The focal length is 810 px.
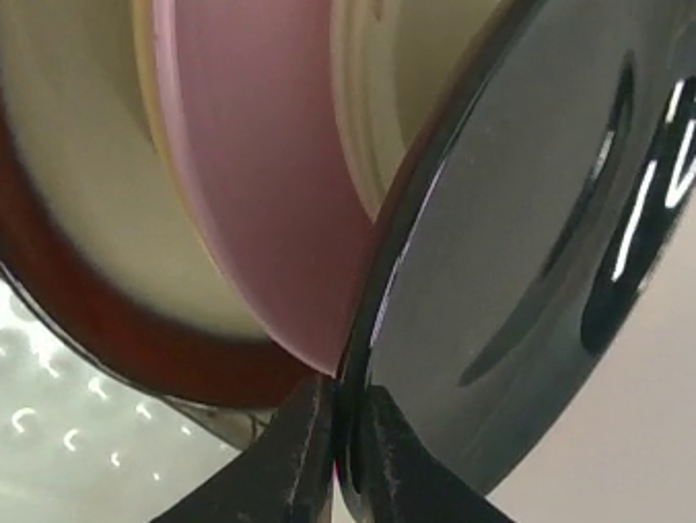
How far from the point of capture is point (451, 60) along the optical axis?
18.5 centimetres

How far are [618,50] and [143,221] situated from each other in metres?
0.11

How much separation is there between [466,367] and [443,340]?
16mm

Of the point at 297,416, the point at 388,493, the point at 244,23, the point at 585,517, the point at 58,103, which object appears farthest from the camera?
the point at 585,517

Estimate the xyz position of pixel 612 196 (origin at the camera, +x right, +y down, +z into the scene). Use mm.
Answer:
(69, -17, 212)

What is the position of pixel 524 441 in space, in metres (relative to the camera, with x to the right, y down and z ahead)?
(0.048, 0.049, 0.216)

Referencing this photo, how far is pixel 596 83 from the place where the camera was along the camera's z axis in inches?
7.07

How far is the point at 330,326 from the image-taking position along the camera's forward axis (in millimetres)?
187

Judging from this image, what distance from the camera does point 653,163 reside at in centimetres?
21.7

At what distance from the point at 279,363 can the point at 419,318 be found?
0.07 meters

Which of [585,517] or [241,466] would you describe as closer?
[241,466]

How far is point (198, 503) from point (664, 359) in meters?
0.19

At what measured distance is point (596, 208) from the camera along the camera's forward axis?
20.9cm

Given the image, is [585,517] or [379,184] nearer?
[379,184]

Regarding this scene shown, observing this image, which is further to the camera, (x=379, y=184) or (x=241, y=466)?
(x=379, y=184)

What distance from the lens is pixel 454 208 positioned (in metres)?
0.16

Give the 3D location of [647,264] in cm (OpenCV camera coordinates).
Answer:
(8.5, 0.1, 22.7)

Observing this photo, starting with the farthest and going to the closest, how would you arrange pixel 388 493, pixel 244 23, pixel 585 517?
pixel 585 517 > pixel 244 23 > pixel 388 493

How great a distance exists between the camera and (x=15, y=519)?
22.2cm

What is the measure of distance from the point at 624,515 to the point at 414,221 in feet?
0.50

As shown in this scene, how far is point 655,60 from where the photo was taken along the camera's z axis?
193 millimetres

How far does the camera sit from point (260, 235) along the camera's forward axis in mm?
164
